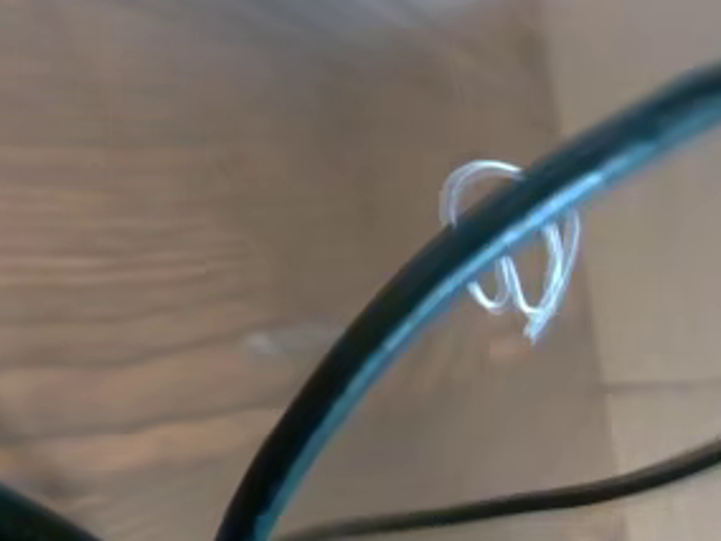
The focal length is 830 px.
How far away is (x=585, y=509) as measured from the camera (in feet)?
2.447

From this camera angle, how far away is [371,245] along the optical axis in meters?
0.489

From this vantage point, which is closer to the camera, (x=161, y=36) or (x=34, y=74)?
(x=34, y=74)

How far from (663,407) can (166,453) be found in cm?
62.7

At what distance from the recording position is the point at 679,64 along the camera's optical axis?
0.805 metres

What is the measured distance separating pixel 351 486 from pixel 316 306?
9.5 centimetres

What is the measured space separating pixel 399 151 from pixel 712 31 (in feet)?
1.292

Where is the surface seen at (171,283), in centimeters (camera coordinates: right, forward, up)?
(-7.8, 33.3, -0.5)

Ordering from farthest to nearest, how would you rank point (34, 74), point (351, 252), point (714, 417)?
point (714, 417), point (351, 252), point (34, 74)

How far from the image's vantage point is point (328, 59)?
1.580 feet

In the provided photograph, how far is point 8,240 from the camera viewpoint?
26.6 cm

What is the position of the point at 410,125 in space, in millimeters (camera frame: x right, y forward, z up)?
(29, 563, 94)

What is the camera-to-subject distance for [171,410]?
1.050 feet

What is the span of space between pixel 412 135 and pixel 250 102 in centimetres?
17.9

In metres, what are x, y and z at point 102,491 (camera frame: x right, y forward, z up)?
(-0.092, 0.282, -0.079)

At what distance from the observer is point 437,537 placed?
0.502 m

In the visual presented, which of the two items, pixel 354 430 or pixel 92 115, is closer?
pixel 92 115

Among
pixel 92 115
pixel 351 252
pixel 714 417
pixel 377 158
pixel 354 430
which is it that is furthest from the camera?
pixel 714 417

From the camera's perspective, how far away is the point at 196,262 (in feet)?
1.149

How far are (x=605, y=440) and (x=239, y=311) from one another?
1.842 ft

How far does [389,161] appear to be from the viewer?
52.8cm

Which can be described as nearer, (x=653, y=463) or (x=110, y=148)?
(x=110, y=148)

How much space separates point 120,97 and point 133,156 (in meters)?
0.024
